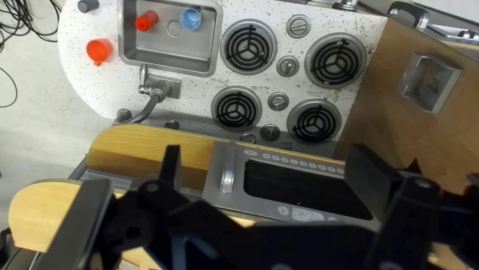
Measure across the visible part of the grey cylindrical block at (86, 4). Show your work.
Actual size ≈ 4.6 cm
Edge pixels: (78, 8), (97, 1)
Apparent size = sqrt((97 - 78)^2 + (8 - 1)^2) = 20 px
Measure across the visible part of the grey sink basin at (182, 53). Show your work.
Actual size ≈ 24.6 cm
Edge pixels: (118, 25), (220, 41)
Apparent size = sqrt((220 - 118)^2 + (41 - 25)^2) = 103 px
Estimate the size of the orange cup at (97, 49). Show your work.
Actual size ≈ 5.9 cm
Edge pixels: (89, 57), (109, 41)
Apparent size = sqrt((109 - 89)^2 + (57 - 41)^2) = 26 px
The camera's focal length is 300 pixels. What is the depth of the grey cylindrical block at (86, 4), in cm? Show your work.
Depth = focal length * actual size / apparent size = 300 * 4.6 / 20 = 69.0 cm
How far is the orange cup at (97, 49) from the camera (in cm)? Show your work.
Depth = focal length * actual size / apparent size = 300 * 5.9 / 26 = 68.1 cm
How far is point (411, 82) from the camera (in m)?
0.476
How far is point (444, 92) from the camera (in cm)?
40.3
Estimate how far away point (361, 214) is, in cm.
42.9
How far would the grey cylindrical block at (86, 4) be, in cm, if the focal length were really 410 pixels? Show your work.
Depth = focal length * actual size / apparent size = 410 * 4.6 / 20 = 94.3 cm
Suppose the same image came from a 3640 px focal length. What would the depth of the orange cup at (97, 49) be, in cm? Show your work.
Depth = focal length * actual size / apparent size = 3640 * 5.9 / 26 = 826.0 cm
